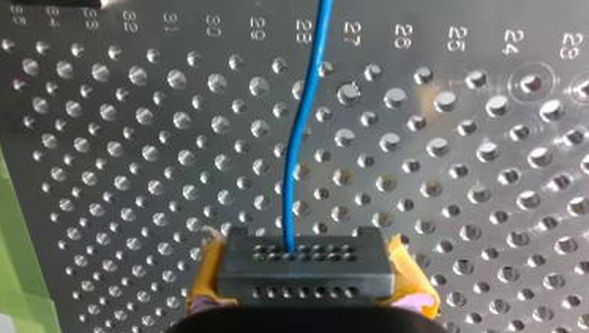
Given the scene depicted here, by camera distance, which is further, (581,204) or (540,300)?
(540,300)

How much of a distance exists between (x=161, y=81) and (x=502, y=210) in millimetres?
166

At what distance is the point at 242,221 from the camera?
24.9 centimetres

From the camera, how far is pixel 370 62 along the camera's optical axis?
19.6 centimetres

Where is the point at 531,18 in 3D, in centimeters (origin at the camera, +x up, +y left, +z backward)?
(5.3, -8.5, -17.5)

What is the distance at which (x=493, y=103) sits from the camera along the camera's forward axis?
191mm

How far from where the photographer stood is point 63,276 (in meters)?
0.306

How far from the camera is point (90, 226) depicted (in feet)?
0.916

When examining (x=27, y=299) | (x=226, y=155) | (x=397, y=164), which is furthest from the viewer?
(x=27, y=299)

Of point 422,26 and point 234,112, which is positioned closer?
point 422,26

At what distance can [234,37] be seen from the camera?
20.7cm

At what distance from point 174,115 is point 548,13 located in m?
0.163

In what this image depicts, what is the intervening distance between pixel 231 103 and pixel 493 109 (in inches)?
4.43

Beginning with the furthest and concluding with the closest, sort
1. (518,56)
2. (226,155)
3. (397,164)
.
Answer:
(226,155) > (397,164) > (518,56)

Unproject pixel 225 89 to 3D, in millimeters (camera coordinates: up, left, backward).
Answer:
(35, 32, -219)

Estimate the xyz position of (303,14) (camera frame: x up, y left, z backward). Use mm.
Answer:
(61, -4, -195)

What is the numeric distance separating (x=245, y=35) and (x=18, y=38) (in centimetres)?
11.8

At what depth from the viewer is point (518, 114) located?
0.623 feet

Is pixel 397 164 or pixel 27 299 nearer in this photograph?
pixel 397 164

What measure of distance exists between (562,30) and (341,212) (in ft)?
0.387

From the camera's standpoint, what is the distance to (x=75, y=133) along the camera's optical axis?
0.252 m

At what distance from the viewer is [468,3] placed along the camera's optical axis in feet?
0.584

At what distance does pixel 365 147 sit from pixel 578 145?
0.084 metres
